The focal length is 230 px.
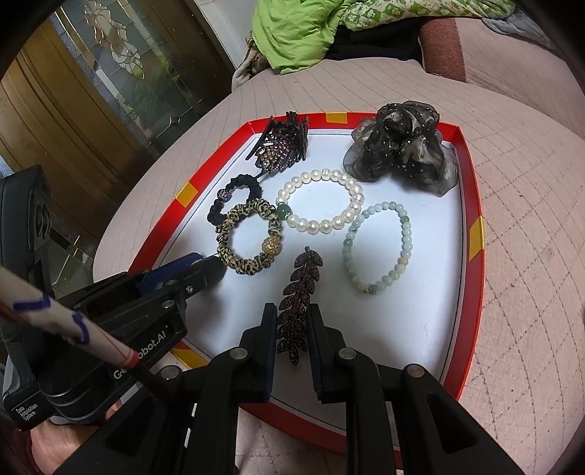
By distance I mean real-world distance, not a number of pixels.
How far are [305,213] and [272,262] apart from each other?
0.150ft

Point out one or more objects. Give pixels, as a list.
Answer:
- leaded-glass wooden door (109, 73)

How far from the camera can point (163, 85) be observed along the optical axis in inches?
23.85

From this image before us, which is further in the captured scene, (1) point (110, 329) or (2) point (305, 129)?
(2) point (305, 129)

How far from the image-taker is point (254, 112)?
1.196 feet

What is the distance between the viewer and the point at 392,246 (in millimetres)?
133

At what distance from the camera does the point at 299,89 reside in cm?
36.4

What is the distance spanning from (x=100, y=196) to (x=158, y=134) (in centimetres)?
33.0

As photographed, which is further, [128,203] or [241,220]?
[128,203]

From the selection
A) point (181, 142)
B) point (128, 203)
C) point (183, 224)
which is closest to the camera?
point (183, 224)

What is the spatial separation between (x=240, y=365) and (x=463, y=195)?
180 mm

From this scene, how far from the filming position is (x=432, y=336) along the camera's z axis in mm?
98

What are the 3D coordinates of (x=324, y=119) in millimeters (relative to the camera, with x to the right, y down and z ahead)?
(39, -149, 220)

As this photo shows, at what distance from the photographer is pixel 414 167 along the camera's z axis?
0.128 m

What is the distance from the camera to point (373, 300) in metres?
0.121

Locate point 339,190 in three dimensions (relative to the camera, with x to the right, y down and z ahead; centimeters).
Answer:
(4.0, -4.9, 17.2)

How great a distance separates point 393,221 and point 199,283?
13.6cm

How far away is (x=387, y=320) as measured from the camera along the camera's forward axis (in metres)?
0.112
